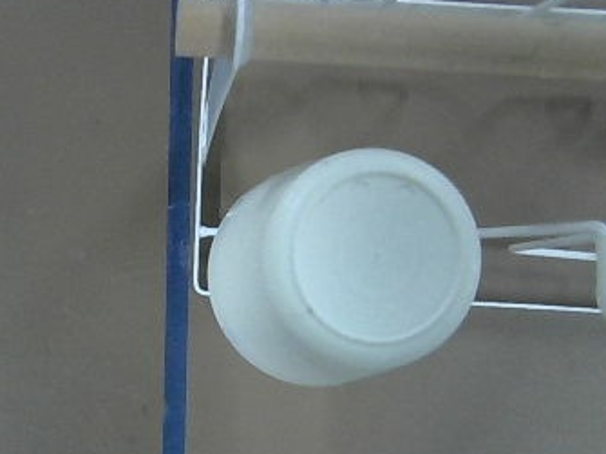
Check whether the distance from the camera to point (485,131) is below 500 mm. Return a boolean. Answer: True
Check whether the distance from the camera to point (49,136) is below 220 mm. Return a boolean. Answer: False
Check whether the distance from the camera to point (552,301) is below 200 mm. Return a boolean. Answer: False
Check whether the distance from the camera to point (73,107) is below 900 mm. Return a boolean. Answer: True
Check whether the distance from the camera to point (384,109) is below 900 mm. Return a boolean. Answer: True
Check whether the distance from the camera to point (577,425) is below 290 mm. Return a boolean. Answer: False
